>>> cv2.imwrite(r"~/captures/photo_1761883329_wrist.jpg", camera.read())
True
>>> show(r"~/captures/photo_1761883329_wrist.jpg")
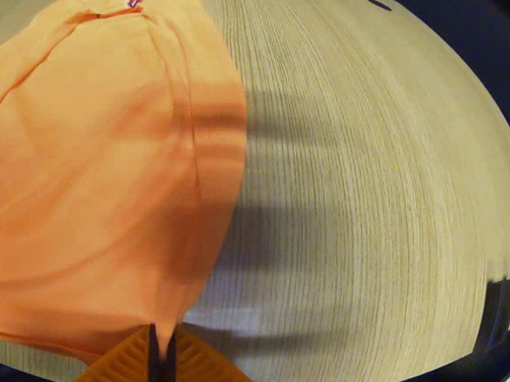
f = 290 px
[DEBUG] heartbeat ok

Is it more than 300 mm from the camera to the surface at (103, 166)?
No
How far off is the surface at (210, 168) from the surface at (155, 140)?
39 mm
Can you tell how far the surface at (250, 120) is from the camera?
182 mm
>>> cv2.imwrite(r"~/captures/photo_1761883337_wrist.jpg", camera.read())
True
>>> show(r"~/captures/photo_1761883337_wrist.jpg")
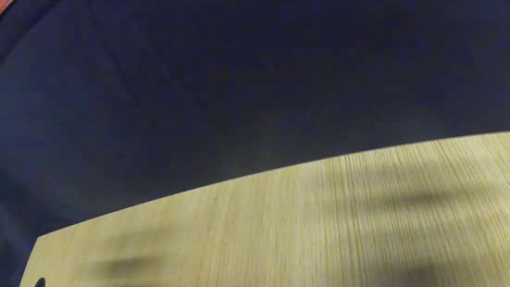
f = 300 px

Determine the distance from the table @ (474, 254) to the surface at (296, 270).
144 mm
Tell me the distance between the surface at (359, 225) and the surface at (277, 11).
208 mm
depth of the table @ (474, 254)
159 mm
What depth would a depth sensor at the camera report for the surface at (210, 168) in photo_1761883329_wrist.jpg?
157 mm
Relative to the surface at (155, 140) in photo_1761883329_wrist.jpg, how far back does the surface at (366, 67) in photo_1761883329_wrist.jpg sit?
86 mm
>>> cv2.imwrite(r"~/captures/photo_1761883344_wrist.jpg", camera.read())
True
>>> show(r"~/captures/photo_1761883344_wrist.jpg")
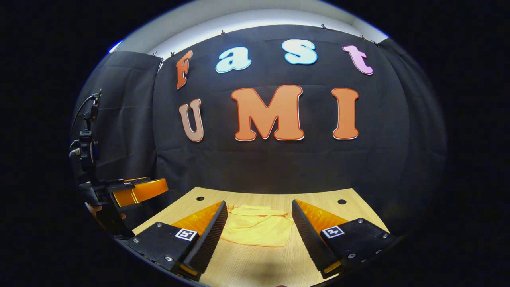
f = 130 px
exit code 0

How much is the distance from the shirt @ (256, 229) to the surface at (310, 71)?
861 mm
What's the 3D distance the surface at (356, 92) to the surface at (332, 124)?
267 mm
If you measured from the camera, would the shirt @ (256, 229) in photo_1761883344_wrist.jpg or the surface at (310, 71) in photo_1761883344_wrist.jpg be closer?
The shirt @ (256, 229) in photo_1761883344_wrist.jpg
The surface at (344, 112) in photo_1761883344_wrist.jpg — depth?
508 mm
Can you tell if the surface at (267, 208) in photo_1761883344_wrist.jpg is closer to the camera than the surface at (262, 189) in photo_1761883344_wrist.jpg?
Yes
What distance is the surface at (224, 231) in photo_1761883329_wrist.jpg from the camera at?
147 mm
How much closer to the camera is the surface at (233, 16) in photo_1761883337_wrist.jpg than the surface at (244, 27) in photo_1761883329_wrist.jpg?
32 mm
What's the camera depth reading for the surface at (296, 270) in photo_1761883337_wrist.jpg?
217 mm
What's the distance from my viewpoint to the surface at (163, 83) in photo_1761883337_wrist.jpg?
263 mm
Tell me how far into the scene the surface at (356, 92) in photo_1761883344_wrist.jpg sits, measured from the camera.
456 mm
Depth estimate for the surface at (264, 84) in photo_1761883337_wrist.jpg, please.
255 mm
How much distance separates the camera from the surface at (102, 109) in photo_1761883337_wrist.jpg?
289 mm
